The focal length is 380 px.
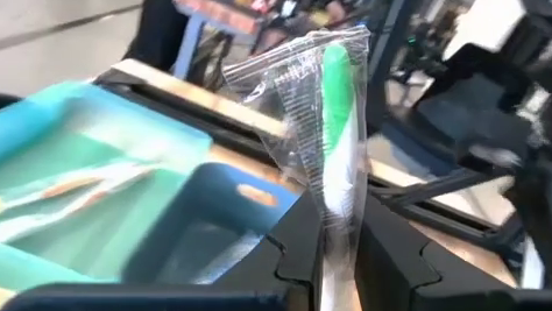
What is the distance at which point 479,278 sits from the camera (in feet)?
0.19

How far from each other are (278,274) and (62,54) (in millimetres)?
2985

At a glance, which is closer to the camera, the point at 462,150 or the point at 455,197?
the point at 462,150

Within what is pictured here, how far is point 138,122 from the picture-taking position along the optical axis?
19.17 inches

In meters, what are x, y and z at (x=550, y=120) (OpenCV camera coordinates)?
(0.203, -0.026, 0.264)

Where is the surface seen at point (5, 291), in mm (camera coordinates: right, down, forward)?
(-161, 81, 235)

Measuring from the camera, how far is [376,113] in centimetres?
55.7

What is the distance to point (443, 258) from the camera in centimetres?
6.5

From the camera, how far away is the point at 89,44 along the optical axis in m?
2.87

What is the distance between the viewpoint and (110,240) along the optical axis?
14.83 inches

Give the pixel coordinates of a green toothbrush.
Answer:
(333, 108)

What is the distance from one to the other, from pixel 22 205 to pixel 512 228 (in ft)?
2.33

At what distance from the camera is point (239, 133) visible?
25.38 inches

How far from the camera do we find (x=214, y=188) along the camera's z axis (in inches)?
16.63

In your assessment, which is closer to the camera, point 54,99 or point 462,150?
point 462,150

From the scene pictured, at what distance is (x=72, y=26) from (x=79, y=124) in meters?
3.06

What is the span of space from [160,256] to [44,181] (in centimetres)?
15.0

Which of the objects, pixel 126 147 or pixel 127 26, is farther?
pixel 127 26
